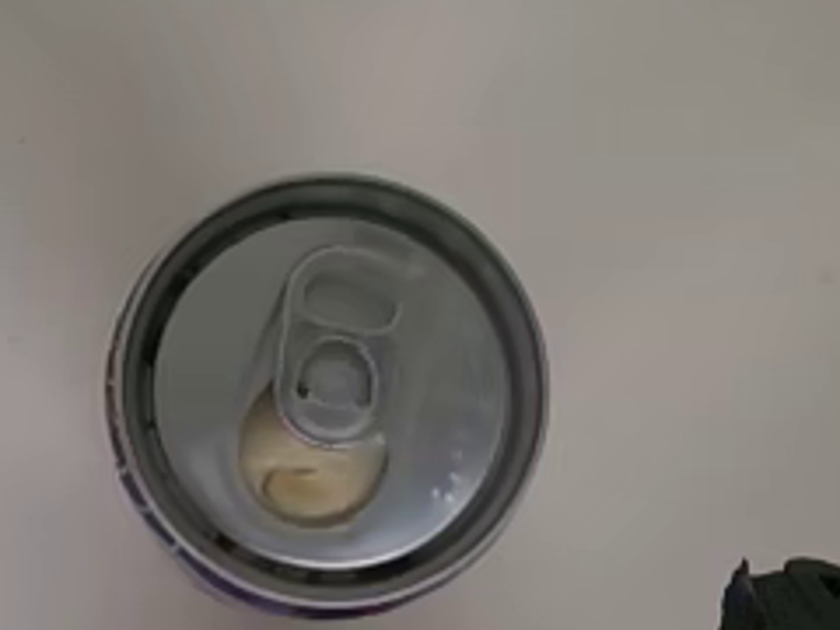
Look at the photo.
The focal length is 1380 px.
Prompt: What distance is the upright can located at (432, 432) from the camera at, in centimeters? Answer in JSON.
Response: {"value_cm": 17.3}

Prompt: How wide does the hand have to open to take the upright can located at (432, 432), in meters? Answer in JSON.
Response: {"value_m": 0.055}

